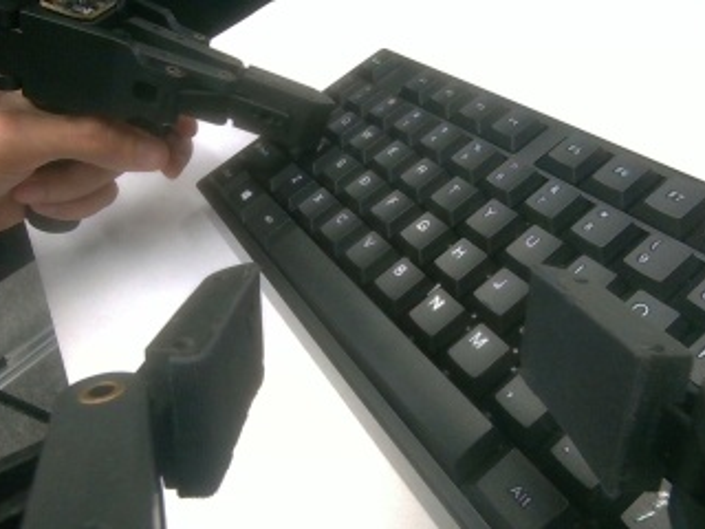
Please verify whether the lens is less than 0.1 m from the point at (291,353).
No
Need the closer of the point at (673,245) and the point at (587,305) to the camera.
The point at (587,305)
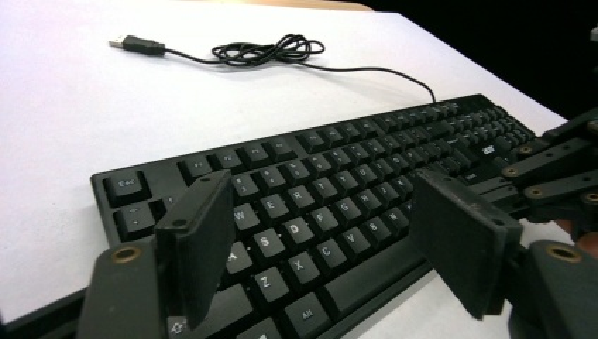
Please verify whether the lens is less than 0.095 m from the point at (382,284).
No
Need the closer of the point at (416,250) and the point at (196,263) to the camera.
The point at (196,263)
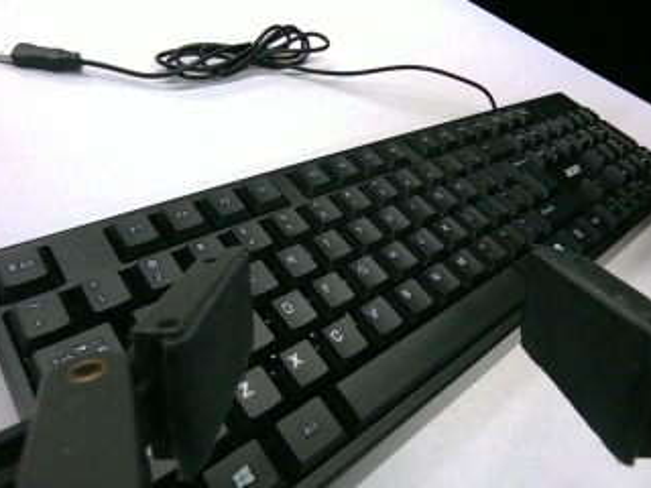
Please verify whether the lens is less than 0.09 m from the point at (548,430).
No
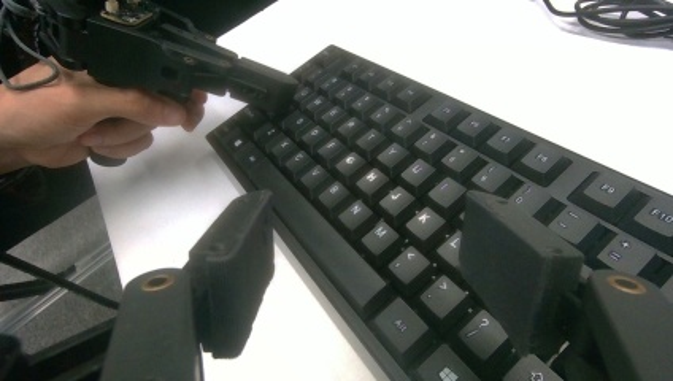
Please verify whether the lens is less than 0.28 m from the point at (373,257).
Yes
